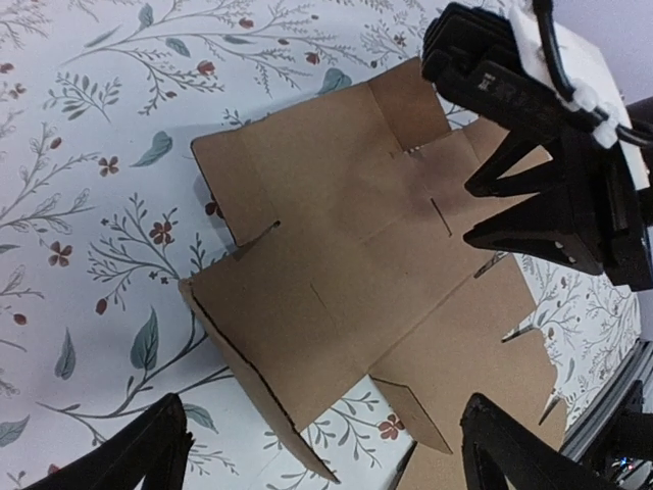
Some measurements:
* **the spot at (116, 216) depth estimate:** 16.1 centimetres
* **nearer of the spot at (470, 40) and the spot at (178, 32):** the spot at (470, 40)
* **the spot at (465, 144) vs the spot at (153, 424) depth delta:** 18.3 centimetres
* **the spot at (213, 270) depth estimate:** 17.1 centimetres
* **the spot at (431, 267) observed depth:** 22.6 centimetres
* **the spot at (470, 40) ↔ the spot at (116, 216) distance:** 17.6 centimetres
